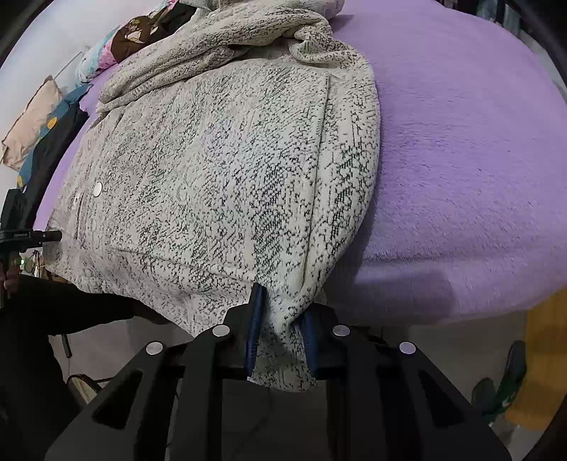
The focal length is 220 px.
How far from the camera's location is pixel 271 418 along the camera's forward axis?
48.2 centimetres

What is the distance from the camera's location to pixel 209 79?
0.160 metres

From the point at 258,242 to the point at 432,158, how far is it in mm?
110

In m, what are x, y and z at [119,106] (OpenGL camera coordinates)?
(-0.262, 0.217, -0.239)

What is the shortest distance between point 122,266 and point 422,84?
269 mm

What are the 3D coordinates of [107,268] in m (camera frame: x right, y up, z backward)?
(-0.154, -0.028, -0.151)

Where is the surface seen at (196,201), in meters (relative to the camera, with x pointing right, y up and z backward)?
(-0.049, 0.022, -0.123)

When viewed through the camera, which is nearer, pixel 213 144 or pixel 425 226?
pixel 425 226

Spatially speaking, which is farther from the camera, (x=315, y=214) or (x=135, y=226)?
(x=135, y=226)

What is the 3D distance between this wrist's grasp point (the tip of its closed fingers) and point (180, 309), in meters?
0.068

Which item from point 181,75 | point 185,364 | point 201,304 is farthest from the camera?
point 181,75

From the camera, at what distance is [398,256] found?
0.103 metres

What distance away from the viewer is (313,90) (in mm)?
105

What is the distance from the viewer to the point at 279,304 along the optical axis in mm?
92

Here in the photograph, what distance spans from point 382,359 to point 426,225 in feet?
0.241

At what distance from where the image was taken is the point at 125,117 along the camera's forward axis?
0.673 ft

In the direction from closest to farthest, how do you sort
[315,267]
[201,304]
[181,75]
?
[315,267] < [201,304] < [181,75]

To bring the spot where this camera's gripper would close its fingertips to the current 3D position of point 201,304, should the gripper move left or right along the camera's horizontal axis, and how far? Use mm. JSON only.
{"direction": "left", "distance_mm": 45}

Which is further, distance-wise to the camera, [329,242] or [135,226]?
[135,226]

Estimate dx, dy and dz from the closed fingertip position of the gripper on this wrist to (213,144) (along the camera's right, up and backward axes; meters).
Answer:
(-0.044, 0.098, 0.000)

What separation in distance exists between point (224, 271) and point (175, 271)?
0.034m

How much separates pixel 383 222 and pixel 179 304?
13.4cm

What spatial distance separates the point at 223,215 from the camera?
11.3cm

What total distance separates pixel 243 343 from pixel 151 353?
1.33 inches

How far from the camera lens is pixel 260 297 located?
92 mm

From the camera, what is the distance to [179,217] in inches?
4.96

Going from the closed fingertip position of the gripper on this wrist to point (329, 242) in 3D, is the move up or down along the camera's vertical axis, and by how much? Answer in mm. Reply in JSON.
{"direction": "up", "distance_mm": 35}
